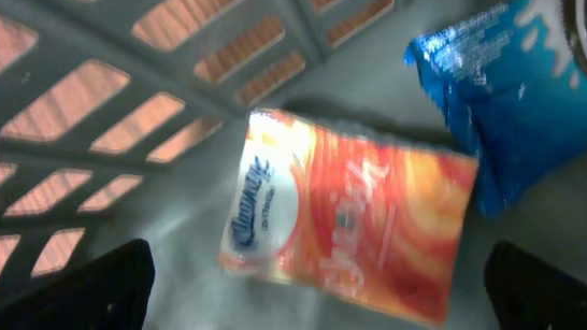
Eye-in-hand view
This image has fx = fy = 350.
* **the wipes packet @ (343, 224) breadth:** 67 millimeters.
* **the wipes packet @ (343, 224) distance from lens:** 102 millimeters.
